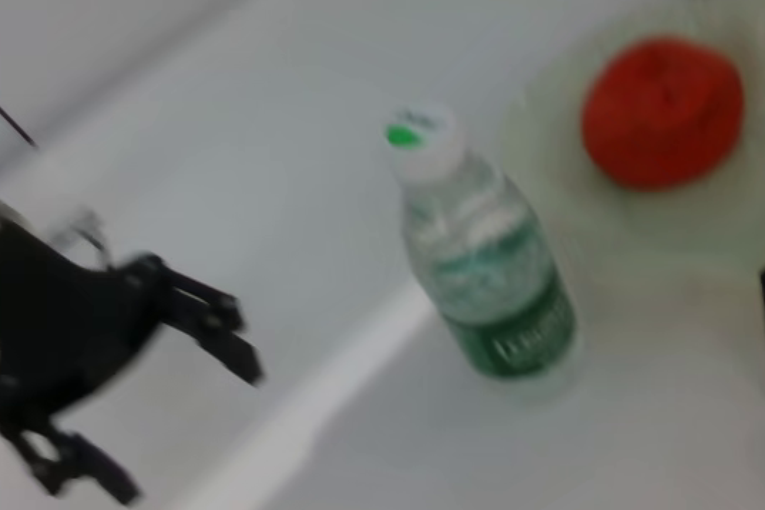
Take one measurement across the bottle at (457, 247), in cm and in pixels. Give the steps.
True span ≈ 5.8 cm
Edges: (412, 270), (533, 210)
Span in the image = √((533 − 412)² + (270 − 210)²) = 135 px
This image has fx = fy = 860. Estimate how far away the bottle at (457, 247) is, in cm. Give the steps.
Distance from the camera = focal length × true span / span in the image = 860 × 5.8 / 135 = 36.9 cm
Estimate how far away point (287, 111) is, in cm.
68.5
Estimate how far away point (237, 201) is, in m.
0.634
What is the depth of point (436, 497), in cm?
42.1
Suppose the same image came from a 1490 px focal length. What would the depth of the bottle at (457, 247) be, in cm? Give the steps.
Distance from the camera = focal length × true span / span in the image = 1490 × 5.8 / 135 = 64.0 cm
